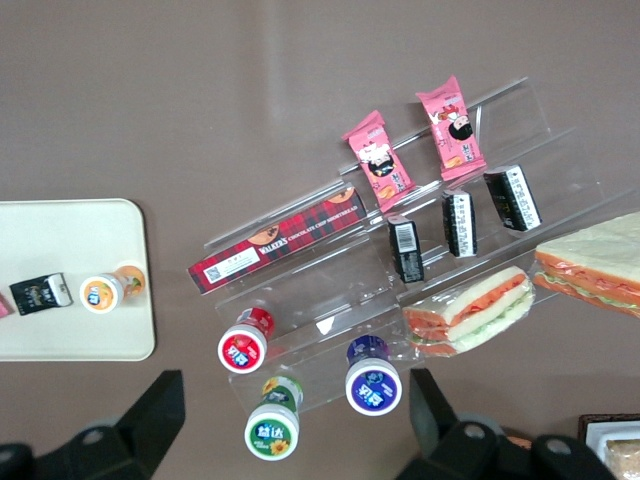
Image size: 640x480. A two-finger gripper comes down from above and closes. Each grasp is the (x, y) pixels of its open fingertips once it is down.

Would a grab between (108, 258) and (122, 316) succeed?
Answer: Yes

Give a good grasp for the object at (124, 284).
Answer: [[99, 266], [124, 310]]

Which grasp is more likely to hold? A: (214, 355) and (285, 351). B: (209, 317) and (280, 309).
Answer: A

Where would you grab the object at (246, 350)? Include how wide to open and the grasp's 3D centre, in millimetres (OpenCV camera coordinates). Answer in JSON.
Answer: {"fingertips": [[220, 325], [274, 356]], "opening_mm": 76, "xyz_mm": [-94, 124, 473]}

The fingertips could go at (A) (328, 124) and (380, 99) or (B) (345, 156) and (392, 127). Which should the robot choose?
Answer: B

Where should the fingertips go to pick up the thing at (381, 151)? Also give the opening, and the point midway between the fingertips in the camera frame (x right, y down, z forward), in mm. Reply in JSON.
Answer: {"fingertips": [[335, 141], [400, 148]], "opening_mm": 90, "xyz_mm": [60, -132, 532]}

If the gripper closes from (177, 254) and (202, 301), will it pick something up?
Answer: No

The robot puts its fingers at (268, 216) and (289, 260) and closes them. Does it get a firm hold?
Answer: Yes

